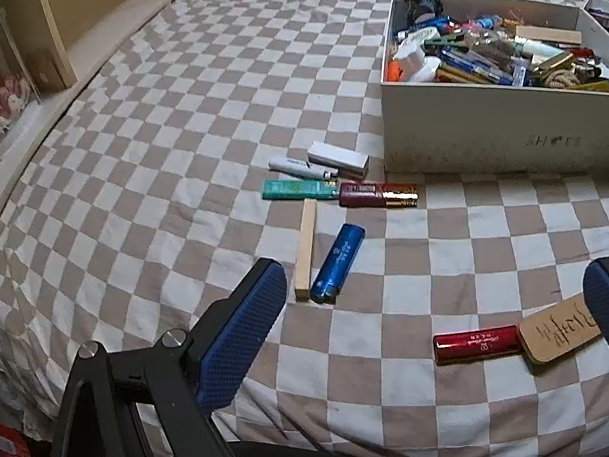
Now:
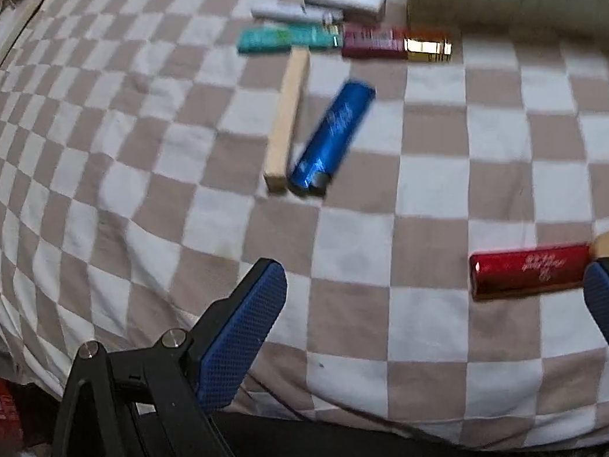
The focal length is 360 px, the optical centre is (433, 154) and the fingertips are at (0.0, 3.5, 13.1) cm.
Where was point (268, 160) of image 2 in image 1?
[296, 279]
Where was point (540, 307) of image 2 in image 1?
[484, 368]
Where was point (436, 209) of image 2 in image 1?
[409, 309]
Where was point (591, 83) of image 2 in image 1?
[523, 211]
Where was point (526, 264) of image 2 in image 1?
[471, 340]
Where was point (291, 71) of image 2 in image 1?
[305, 217]
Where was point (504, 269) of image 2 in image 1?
[456, 344]
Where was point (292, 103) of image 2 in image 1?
[309, 240]
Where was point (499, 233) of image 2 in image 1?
[452, 323]
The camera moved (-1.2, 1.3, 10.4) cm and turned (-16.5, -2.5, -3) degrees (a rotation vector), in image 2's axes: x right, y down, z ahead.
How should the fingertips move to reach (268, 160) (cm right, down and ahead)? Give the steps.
Same point in image 1: (296, 279)
Lens distortion: too large to triangulate
Depth ≈ 18.6 cm
Right of the camera ≈ -9.2 cm
Down from the camera ≈ 0.4 cm
Offset = (right, down, depth) - fingertips = (-9.2, 0.4, 18.6) - (0.0, 3.5, 13.1) = (-9.2, -3.1, 5.5) cm
Between the fingers? no
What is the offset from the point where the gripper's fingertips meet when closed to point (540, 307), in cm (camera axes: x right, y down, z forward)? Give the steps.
Same point in image 1: (484, 368)
Lens distortion: too large to triangulate
Depth ≈ 16.7 cm
Right of the camera ≈ 5.5 cm
Down from the camera ≈ 7.8 cm
Offset = (right, down, depth) - fingertips = (5.5, 7.8, 16.7) - (0.0, 3.5, 13.1) = (5.5, 4.3, 3.6) cm
Between the fingers? no
